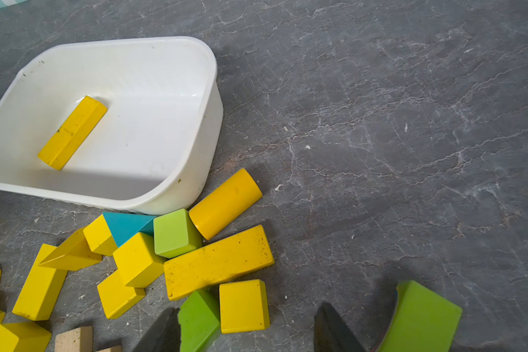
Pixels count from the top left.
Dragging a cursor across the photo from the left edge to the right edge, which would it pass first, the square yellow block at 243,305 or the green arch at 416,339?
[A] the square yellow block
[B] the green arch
A

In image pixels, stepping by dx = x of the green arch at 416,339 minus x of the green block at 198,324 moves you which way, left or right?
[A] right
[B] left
A

